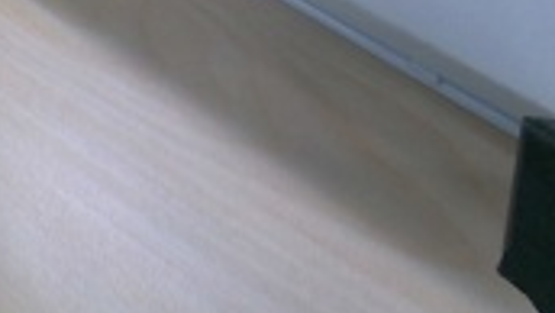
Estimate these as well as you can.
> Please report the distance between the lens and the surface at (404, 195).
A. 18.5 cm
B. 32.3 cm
A
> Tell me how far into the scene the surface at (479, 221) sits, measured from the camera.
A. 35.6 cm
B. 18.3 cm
B
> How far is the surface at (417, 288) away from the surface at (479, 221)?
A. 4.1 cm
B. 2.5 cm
B
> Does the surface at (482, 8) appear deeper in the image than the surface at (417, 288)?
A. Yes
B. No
A
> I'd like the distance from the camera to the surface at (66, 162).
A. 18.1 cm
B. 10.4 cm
A
